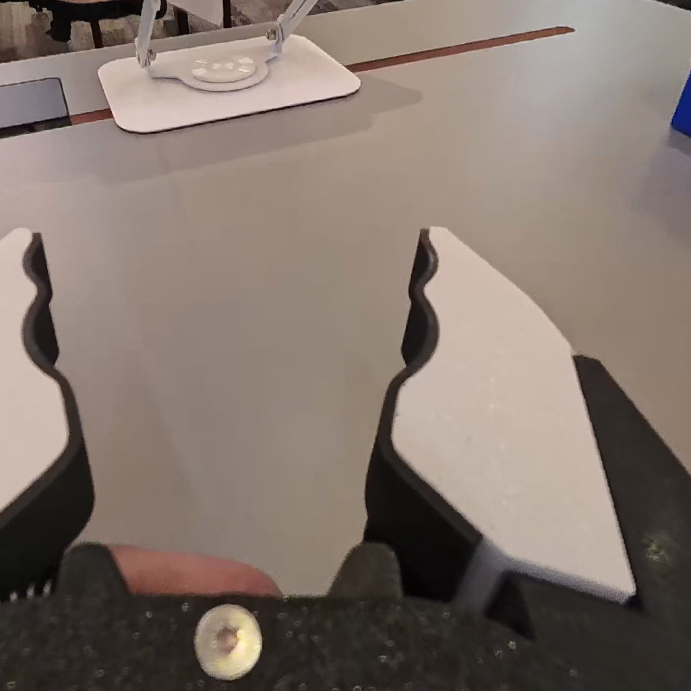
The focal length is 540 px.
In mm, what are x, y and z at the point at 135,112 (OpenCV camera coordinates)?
(-181, -200, 415)

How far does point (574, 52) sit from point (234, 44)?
13.39 inches

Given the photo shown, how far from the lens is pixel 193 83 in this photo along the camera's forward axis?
0.450 meters

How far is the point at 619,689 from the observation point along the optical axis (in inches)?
2.39

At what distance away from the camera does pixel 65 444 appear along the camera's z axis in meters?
0.068

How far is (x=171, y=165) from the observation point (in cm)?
37.3

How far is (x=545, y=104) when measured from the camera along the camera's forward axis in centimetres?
47.5

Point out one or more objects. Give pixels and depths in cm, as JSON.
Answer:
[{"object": "bare table", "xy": [290, 191], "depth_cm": 36.4}]

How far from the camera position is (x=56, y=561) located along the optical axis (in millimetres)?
71

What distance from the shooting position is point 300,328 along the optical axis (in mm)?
285

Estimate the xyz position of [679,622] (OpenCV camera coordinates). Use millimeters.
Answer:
(31, 26, 67)

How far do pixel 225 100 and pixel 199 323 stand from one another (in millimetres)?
264

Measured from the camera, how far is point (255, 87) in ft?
1.512
